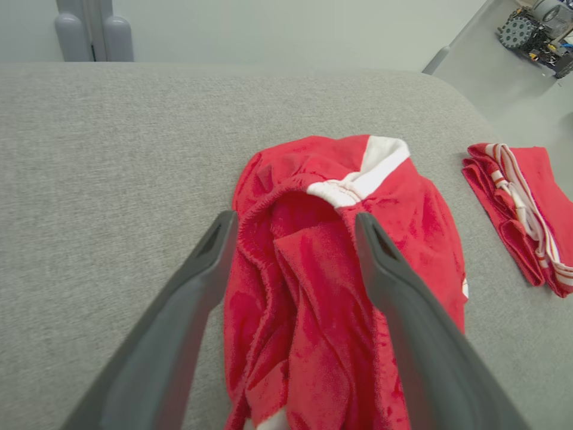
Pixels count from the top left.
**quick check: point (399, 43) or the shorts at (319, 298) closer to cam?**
shorts at (319, 298)

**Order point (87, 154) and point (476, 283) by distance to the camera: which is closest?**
point (87, 154)

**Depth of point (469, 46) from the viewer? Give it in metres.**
1.785

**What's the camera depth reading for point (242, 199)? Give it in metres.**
0.202

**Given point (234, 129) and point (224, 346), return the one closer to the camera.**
point (224, 346)

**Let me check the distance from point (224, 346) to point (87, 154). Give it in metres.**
0.155

